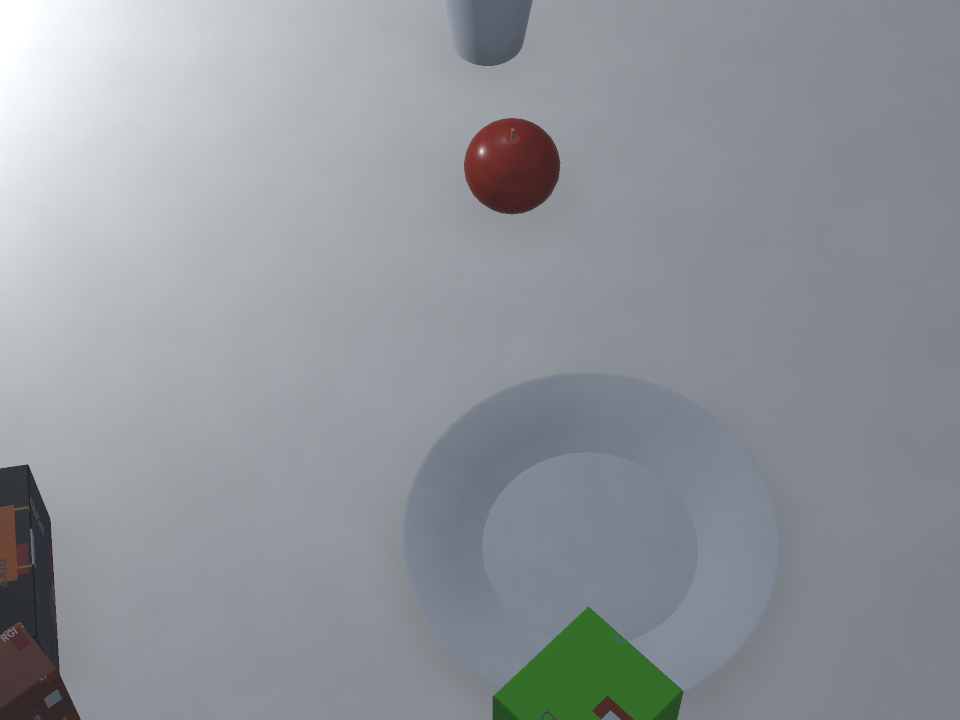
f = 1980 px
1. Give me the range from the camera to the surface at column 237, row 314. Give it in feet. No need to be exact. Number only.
5
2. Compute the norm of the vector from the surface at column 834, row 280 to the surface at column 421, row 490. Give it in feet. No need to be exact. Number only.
1
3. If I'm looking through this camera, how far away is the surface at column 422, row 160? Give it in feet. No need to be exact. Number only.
5
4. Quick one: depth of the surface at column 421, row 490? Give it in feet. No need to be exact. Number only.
4
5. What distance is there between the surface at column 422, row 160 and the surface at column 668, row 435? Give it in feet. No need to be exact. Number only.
1
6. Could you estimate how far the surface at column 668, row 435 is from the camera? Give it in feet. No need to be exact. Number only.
4
